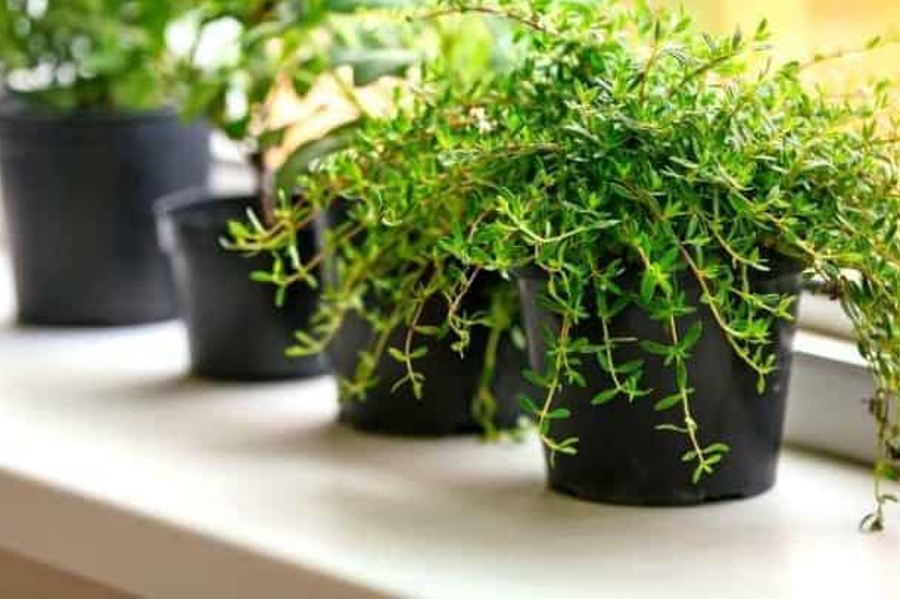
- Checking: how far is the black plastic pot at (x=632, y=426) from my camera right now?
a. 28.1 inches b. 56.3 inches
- b. 56.3 inches
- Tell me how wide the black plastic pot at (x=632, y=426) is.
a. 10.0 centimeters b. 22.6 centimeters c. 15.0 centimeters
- a. 10.0 centimeters
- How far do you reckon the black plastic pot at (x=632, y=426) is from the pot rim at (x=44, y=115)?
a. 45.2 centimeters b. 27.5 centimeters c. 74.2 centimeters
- a. 45.2 centimeters
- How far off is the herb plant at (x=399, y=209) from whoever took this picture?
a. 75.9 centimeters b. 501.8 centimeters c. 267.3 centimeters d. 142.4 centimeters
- d. 142.4 centimeters
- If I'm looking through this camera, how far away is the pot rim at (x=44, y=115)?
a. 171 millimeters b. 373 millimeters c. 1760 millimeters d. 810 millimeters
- c. 1760 millimeters
